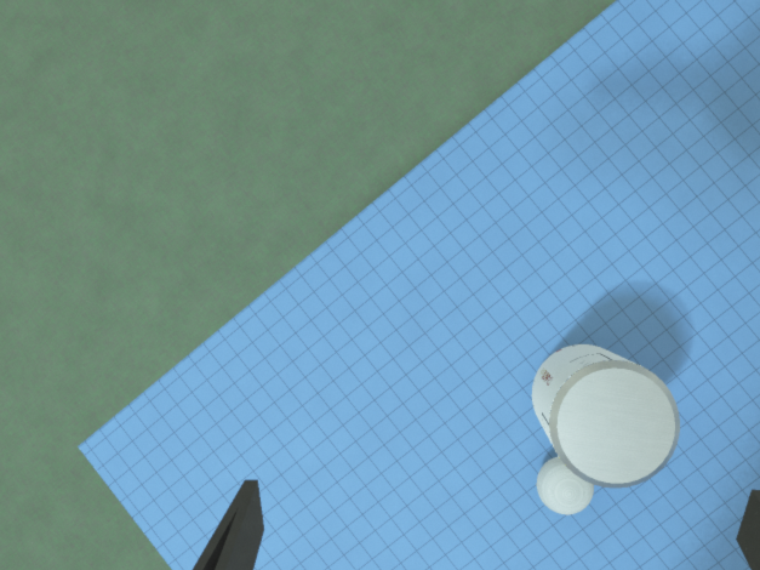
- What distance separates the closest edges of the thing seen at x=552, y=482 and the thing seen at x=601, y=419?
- About 0.7 cm
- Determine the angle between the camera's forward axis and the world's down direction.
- About 8°
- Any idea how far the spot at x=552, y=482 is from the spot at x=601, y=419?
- About 9.7 cm
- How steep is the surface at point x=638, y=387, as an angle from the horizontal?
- About 0°
